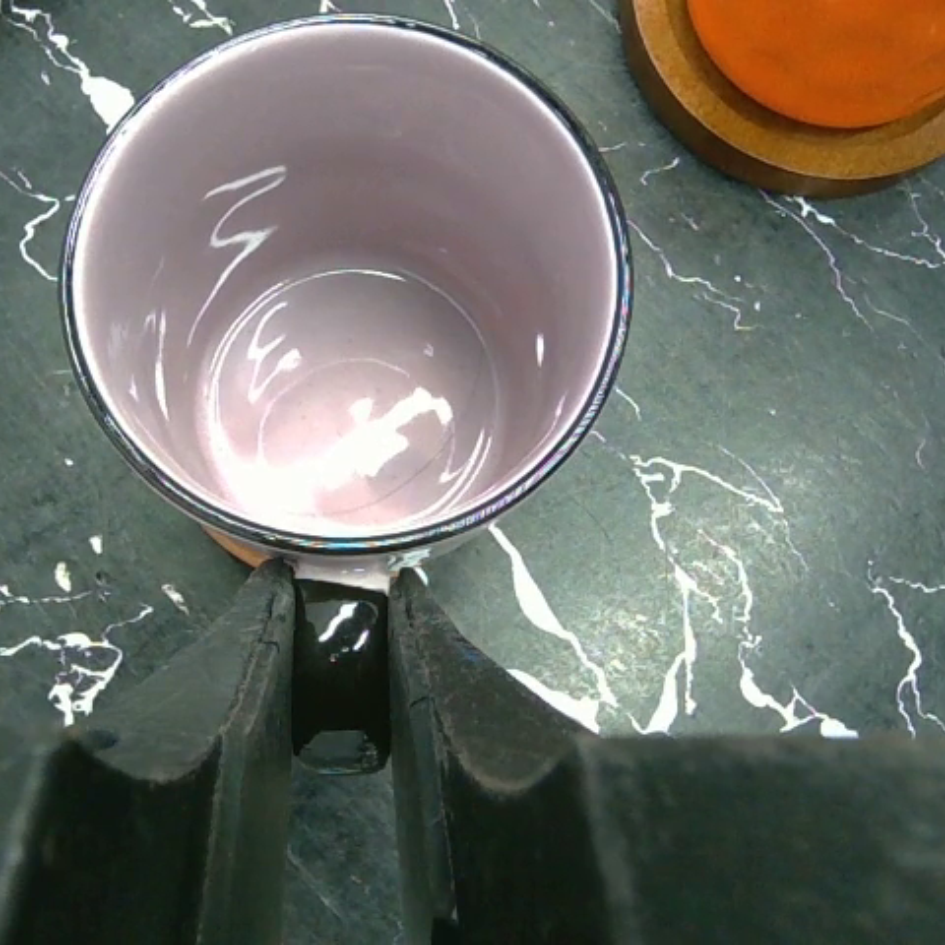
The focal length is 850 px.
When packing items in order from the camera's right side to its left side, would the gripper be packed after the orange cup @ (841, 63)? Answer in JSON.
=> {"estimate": "yes"}
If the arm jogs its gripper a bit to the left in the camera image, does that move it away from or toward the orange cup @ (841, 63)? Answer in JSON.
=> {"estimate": "away from"}
